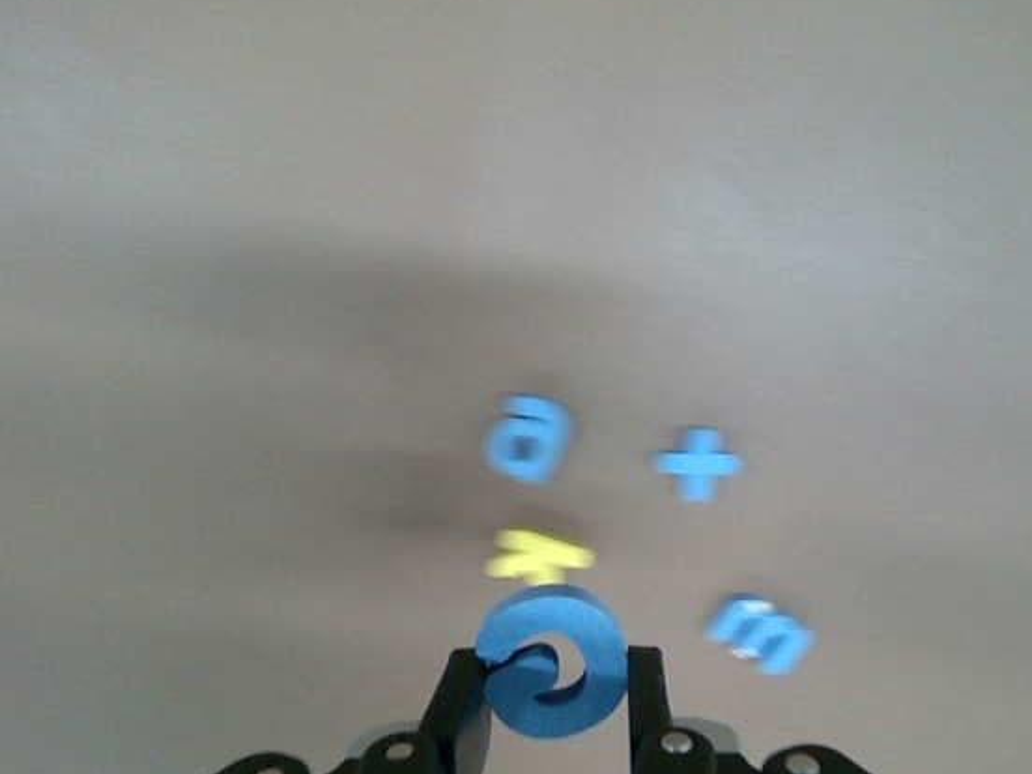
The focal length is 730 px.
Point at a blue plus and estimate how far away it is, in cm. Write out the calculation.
Pixel: (700, 462)
Edges: (677, 482), (723, 444)
Size in pixels = sqrt((723 - 677)^2 + (482 - 444)^2) = 60 px
Real size ≈ 2.4 cm
Distance = focal length * real size / size in pixels = 730 * 2.4 / 60 = 29.2 cm
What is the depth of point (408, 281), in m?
0.279
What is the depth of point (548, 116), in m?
0.267
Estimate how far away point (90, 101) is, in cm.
26.4
